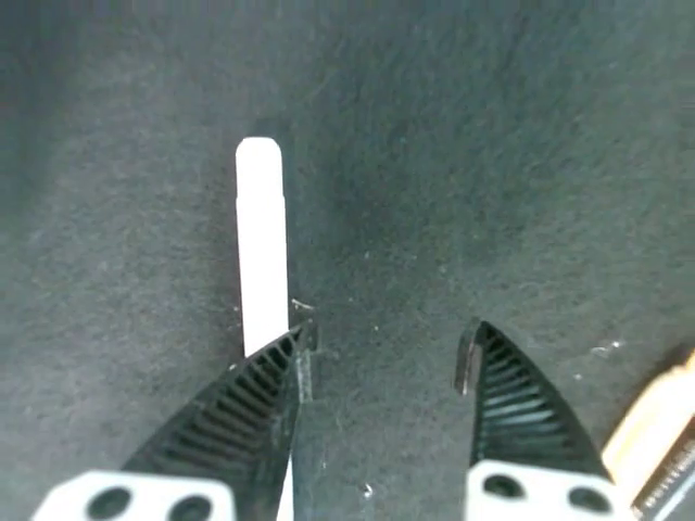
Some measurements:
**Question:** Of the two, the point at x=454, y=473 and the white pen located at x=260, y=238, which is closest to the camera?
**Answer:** the white pen located at x=260, y=238

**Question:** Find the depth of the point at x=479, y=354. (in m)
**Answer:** 0.117 meters

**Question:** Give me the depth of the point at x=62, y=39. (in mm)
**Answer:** 134 millimeters

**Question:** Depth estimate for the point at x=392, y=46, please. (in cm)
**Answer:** 14.3 centimeters

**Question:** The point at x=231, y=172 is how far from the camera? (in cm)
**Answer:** 14.8 centimeters

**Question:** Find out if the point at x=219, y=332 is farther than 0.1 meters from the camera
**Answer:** yes

